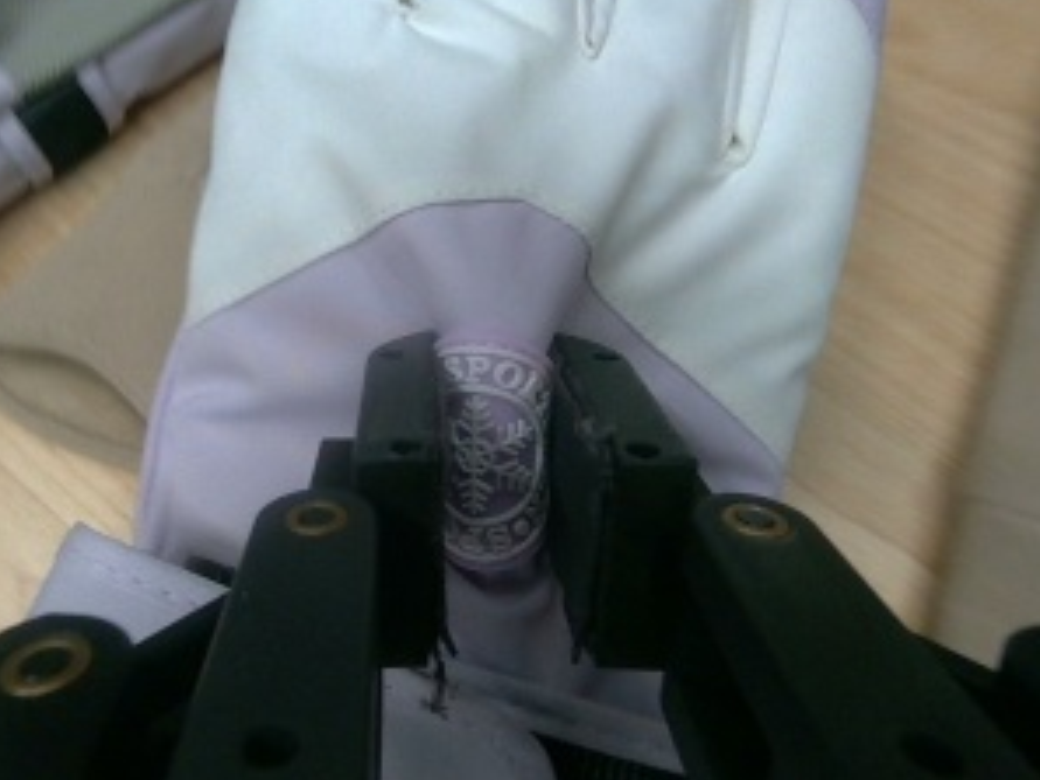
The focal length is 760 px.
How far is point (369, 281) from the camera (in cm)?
9.9
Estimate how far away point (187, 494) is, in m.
0.104
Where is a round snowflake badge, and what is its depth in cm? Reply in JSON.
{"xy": [488, 459], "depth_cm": 9.0}
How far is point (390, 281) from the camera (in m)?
0.098
